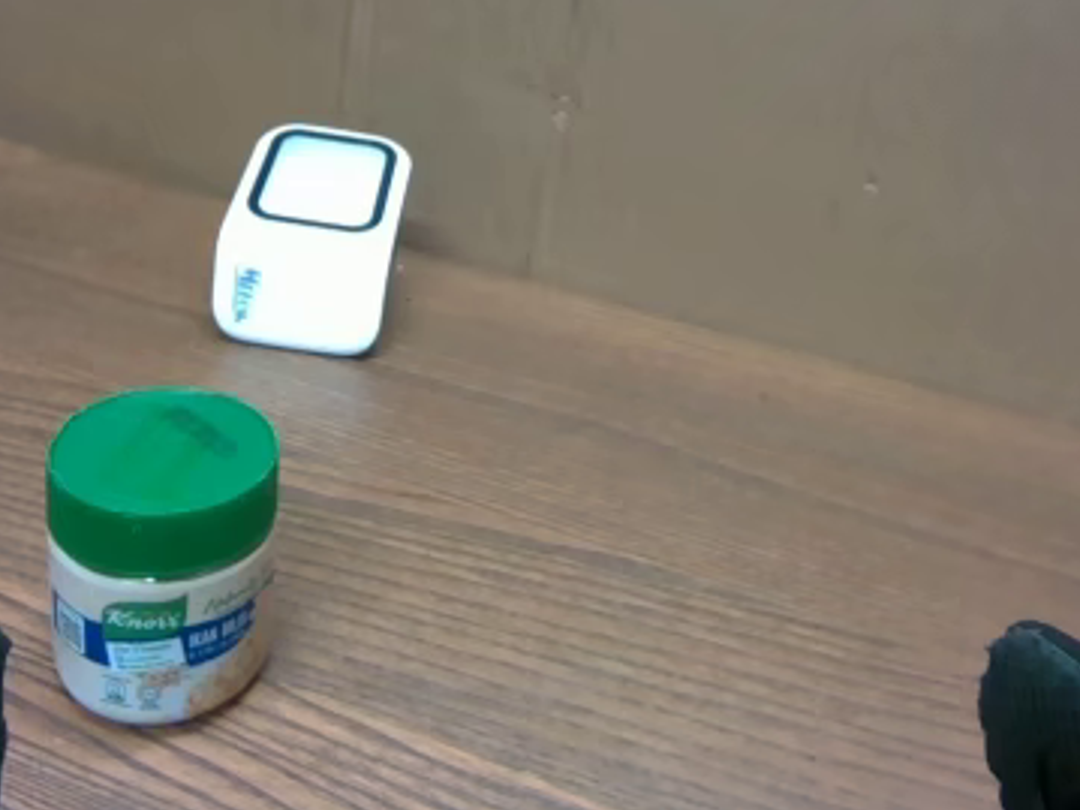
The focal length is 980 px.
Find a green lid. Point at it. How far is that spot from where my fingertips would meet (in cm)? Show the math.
Where the fingertips would meet: at (515, 667), depth ≈ 9.5 cm
Green lid: at (160, 483), depth ≈ 26.7 cm
Forward = object depth - fingertip depth = 26.7 - 9.5 = 17.2 cm
Right of the fingertips ≈ -9.8 cm
Down from the fingertips ≈ 1.3 cm
Straight-line distance = √(forward² + right² + down²) = √(17.2² + (-9.8)² + 1.3²) = 19.8 cm
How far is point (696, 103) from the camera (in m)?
0.591
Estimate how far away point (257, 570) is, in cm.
28.9
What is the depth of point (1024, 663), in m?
0.088
